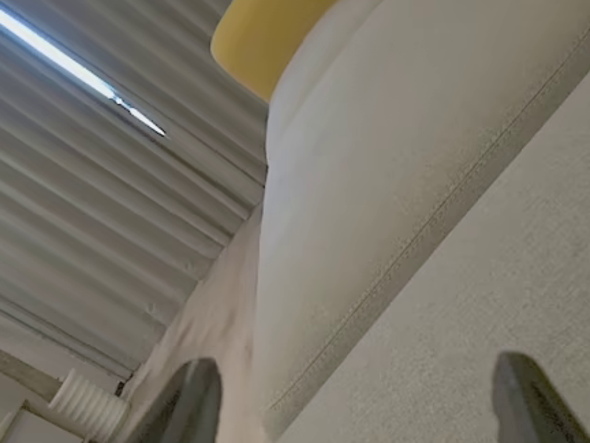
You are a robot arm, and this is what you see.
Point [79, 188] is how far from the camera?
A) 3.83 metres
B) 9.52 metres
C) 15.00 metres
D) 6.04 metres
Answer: A)
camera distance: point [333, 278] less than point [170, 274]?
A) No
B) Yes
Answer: B)
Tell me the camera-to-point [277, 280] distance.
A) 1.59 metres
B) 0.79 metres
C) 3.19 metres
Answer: B)
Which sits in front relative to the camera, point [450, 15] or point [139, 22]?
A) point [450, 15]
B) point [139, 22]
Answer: A)
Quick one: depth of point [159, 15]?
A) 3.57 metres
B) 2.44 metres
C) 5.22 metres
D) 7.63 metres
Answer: A)
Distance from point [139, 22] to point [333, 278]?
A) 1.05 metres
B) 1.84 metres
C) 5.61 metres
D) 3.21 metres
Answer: D)
